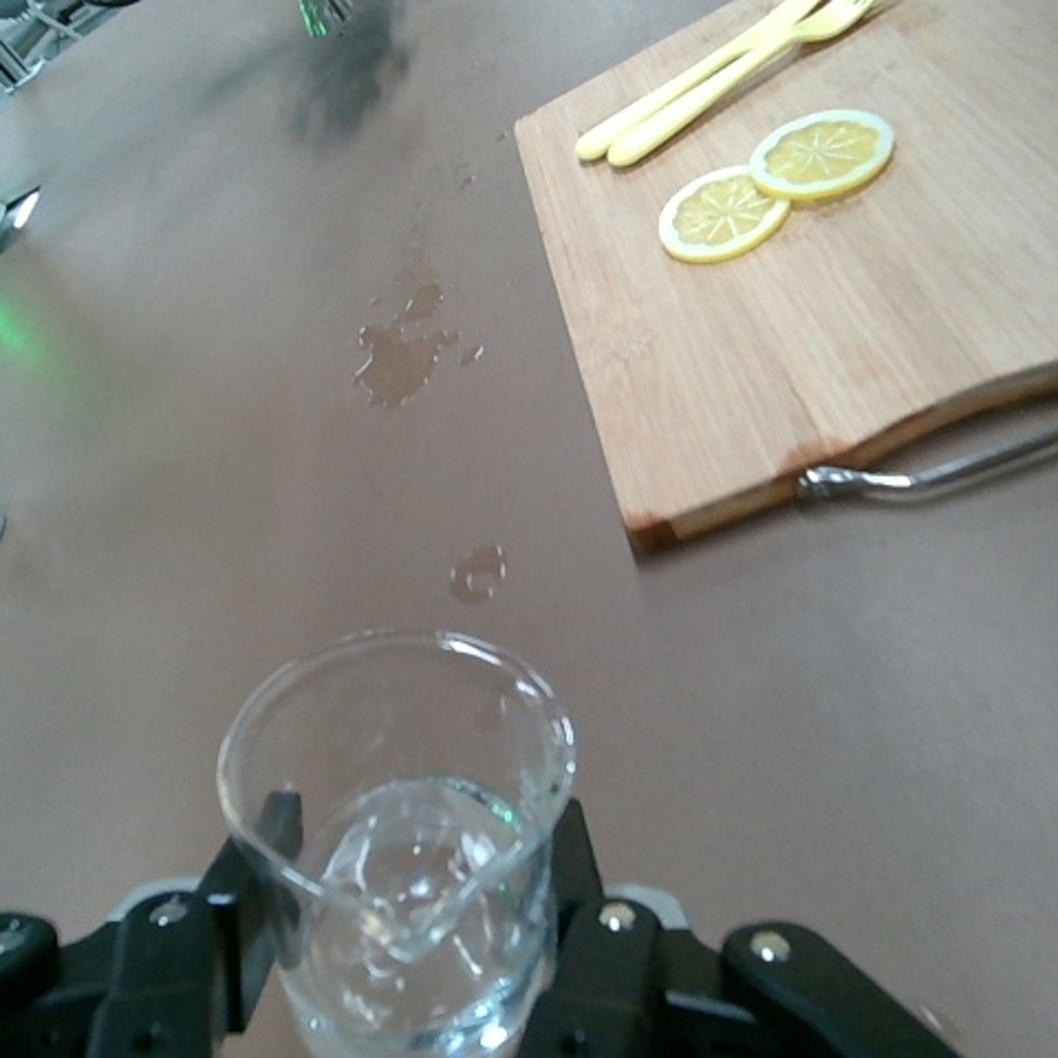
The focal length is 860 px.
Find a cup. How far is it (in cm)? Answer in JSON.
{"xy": [419, 748], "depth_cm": 17.7}
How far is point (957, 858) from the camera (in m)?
0.219
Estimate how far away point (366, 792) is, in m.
0.166
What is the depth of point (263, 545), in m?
0.429
